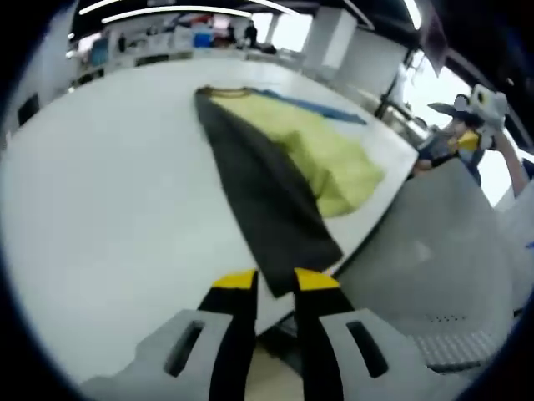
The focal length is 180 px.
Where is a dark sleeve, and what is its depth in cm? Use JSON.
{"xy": [267, 200], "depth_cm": 19.1}
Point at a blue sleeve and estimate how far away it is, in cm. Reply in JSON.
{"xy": [325, 109], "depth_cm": 52.4}
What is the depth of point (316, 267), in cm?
15.4
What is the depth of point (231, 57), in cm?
188.0
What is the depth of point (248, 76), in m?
0.608
